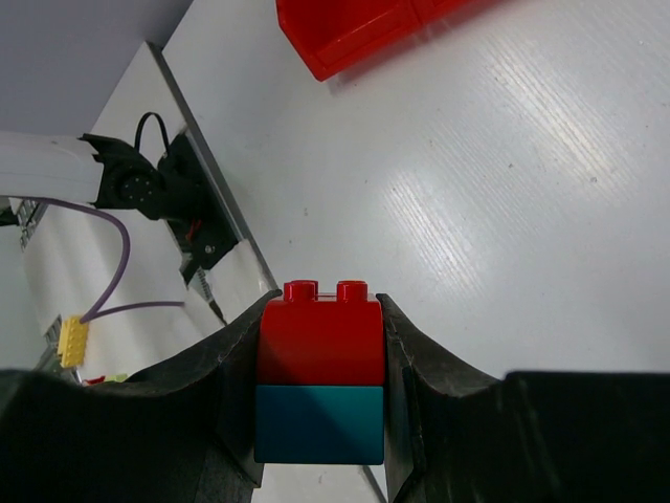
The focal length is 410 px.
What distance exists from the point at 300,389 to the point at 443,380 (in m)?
0.041

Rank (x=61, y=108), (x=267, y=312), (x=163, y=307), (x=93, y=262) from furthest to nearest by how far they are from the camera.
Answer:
(x=93, y=262) → (x=61, y=108) → (x=163, y=307) → (x=267, y=312)

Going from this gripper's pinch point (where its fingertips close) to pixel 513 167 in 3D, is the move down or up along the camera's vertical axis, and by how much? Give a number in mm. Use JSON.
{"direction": "up", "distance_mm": 88}

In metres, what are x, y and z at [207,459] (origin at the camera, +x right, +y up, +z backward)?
(-0.022, -0.035, -0.067)

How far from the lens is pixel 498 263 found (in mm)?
352

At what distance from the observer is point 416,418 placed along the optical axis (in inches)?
2.32

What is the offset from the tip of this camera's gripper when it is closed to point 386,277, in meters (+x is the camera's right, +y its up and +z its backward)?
(0.049, -0.009, -0.262)

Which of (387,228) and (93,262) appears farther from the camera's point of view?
(93,262)

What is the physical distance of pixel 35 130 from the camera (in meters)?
0.690

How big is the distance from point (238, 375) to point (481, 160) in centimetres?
32.8

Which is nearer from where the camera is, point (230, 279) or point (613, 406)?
point (613, 406)

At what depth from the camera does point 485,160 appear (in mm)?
360

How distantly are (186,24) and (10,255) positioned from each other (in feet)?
2.883

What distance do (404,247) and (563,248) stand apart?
138 mm

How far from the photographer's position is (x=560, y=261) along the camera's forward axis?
32.5 cm

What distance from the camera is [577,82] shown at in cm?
32.1

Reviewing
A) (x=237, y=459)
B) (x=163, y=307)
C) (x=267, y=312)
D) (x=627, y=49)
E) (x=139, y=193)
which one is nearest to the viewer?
(x=237, y=459)

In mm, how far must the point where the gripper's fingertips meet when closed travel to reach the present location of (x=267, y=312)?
39

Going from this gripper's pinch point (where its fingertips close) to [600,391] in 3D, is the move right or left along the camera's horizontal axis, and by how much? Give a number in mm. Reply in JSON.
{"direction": "right", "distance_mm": 26}

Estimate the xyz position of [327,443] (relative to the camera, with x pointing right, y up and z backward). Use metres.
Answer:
(-0.004, -0.046, -0.098)

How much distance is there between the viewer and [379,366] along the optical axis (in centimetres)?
10.1

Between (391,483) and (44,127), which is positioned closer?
(391,483)

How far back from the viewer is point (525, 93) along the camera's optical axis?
0.343 meters

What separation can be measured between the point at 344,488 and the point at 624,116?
0.425m

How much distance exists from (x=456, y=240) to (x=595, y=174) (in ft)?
0.391

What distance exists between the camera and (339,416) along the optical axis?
0.324ft

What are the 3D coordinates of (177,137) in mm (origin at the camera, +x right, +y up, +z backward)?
(-238, 160, -588)
